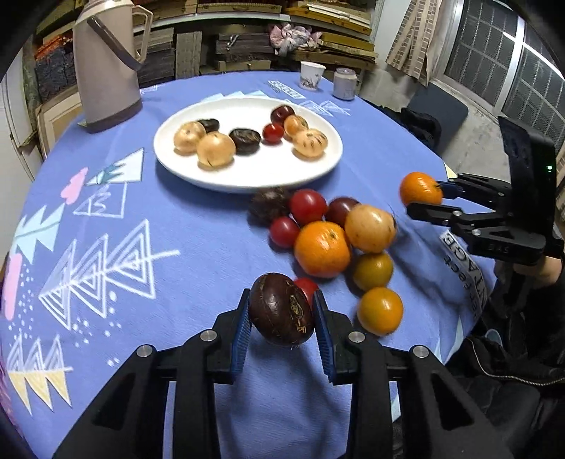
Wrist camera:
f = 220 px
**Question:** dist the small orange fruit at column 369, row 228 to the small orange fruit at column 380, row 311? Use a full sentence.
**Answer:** distance from the small orange fruit at column 369, row 228 to the small orange fruit at column 380, row 311 is roughly 6.0 centimetres

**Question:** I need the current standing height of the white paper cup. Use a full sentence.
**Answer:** The white paper cup stands 8.0 centimetres high.

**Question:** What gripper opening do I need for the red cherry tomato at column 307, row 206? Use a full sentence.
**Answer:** The red cherry tomato at column 307, row 206 measures 3.1 centimetres across.

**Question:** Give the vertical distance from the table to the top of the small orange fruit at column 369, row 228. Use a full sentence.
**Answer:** Measured up from the table, the highest point of the small orange fruit at column 369, row 228 is at 6.7 centimetres.

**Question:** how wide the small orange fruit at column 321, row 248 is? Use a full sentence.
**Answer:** The estimated width of the small orange fruit at column 321, row 248 is 4.4 centimetres.

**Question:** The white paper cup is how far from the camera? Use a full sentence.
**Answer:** The white paper cup is at a depth of 47.4 centimetres.

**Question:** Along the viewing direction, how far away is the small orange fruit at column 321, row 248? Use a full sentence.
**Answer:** From where the picture was taken, the small orange fruit at column 321, row 248 is about 16.1 centimetres away.

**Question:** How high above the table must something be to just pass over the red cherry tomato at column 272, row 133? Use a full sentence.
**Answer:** Measured up from the table, the highest point of the red cherry tomato at column 272, row 133 is at 3.2 centimetres.

